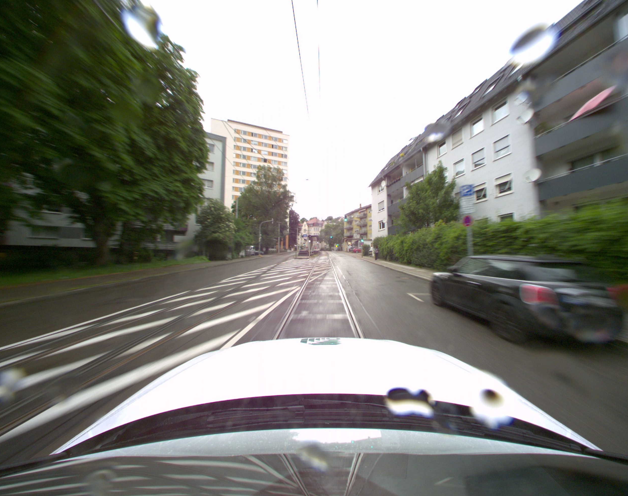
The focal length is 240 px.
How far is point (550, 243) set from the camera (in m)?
7.54

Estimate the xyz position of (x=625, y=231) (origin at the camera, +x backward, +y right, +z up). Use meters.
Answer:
(-5.74, 7.44, 0.38)

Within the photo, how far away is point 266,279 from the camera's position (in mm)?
11827

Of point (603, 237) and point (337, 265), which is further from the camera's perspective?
point (337, 265)

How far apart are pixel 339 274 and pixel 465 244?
258 inches

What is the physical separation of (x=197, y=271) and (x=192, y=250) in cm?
1986

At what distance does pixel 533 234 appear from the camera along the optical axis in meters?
8.21

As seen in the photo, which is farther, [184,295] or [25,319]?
[184,295]

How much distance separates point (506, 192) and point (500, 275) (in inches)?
663

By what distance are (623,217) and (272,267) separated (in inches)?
662

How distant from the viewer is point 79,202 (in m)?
16.0

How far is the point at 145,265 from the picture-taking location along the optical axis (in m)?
19.4

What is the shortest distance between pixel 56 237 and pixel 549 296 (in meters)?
40.2

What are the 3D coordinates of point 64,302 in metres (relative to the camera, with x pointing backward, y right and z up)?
(-7.62, -7.66, -1.63)

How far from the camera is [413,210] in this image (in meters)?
20.9

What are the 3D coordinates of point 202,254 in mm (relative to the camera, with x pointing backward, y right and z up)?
(-29846, -13555, -773)

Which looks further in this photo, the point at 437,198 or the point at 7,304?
the point at 437,198

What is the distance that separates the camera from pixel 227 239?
95.4 feet

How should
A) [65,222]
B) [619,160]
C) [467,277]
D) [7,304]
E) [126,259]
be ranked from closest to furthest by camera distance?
[467,277] < [7,304] < [619,160] < [126,259] < [65,222]

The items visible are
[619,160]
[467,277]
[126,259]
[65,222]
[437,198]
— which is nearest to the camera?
[467,277]

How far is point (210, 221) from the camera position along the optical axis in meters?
30.9

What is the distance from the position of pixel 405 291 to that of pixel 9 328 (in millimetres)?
9783

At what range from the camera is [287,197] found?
2256 inches
